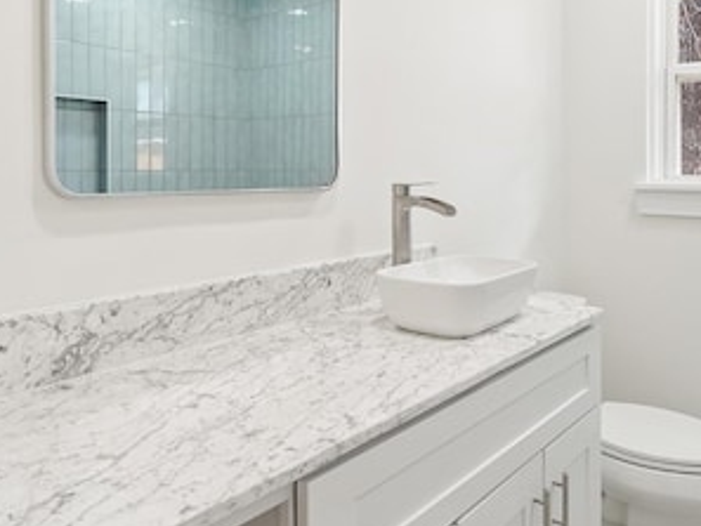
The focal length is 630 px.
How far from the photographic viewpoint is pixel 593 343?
1.41 meters

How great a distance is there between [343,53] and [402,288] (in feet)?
1.90

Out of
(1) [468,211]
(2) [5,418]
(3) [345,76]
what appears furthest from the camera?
(1) [468,211]

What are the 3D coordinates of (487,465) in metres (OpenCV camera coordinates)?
(0.24, 0.33, 1.08)

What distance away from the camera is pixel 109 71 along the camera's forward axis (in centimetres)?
109

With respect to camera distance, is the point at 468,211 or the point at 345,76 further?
the point at 468,211

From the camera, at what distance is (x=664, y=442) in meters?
1.73

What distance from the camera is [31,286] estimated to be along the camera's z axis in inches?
41.4

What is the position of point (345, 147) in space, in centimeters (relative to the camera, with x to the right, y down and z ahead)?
(0, -28, 148)

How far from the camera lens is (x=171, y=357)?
118 centimetres

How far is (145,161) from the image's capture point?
45.5 inches

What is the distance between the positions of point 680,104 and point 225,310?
1.79m

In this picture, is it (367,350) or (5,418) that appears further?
(367,350)

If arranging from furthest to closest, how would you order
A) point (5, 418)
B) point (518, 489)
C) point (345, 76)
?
point (345, 76), point (518, 489), point (5, 418)

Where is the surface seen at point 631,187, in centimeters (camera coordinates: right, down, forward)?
(102, -28, 215)

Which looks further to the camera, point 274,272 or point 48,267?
point 274,272

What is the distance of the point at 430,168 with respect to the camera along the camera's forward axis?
170cm

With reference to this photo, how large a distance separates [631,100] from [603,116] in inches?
4.7

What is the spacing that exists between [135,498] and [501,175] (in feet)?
5.06

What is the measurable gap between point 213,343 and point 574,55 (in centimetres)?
175

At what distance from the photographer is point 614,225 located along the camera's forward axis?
222cm

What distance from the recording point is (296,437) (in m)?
0.83

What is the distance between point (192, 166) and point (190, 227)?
115 millimetres
